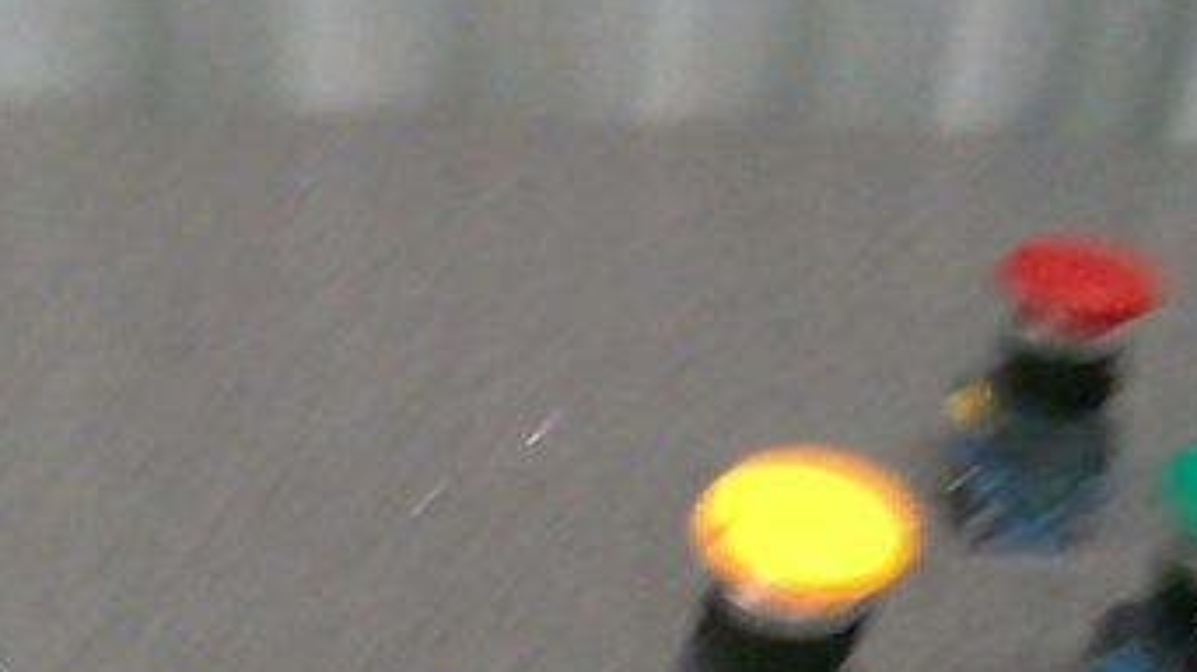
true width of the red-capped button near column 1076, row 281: 3.7 cm
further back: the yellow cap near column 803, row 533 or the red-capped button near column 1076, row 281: The red-capped button
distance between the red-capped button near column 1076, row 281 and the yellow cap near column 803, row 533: 13.6 cm
